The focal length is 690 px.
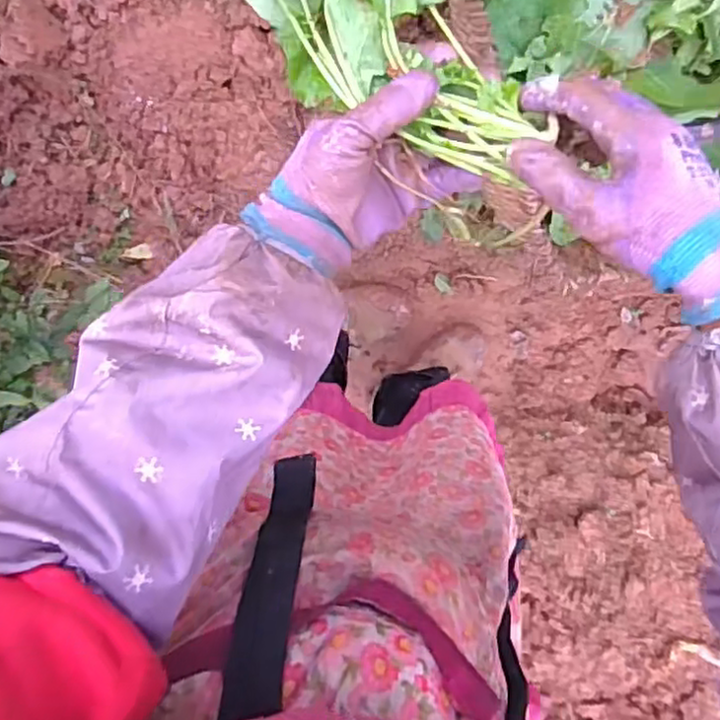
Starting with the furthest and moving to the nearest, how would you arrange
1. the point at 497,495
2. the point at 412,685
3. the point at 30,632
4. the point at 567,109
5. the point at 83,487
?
the point at 497,495
the point at 412,685
the point at 567,109
the point at 83,487
the point at 30,632

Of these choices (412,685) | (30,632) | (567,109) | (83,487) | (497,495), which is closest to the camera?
(30,632)

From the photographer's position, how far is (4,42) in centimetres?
82.5

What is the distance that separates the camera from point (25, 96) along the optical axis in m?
0.872

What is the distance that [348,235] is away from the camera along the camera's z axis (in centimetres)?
38.1

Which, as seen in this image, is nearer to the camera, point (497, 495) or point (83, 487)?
point (83, 487)

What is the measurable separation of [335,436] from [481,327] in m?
0.568

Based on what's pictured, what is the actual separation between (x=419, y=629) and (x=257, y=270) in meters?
0.238

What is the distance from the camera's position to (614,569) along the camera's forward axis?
1.249 metres

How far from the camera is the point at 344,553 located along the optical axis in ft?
1.451

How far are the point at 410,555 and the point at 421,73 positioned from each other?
29.2 centimetres

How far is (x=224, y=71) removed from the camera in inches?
34.89

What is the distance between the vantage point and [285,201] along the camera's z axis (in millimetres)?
377

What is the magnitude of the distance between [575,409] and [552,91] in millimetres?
973

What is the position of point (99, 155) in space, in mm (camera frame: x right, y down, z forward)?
(-365, -291, 932)

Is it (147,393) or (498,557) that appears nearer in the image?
(147,393)

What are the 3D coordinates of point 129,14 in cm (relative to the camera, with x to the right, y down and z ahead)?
(-30.3, -45.7, 84.6)

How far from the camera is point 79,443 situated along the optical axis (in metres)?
0.321

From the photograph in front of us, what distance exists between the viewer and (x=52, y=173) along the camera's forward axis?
93.0 centimetres

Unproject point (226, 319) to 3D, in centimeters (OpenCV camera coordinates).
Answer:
(-6.7, -2.3, 34.5)

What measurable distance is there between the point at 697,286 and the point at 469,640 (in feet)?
0.813

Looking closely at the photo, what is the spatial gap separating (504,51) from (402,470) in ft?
1.388

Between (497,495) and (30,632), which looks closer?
(30,632)
